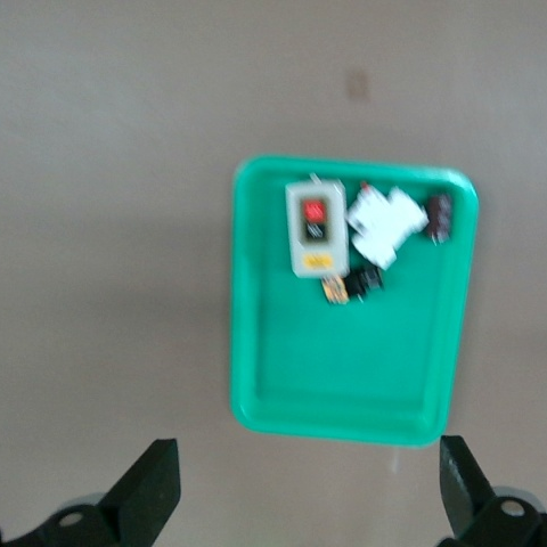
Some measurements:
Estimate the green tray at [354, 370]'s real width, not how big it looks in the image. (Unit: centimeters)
My estimate is 26.3cm.
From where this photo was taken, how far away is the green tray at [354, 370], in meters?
Somewhere near 0.551m.
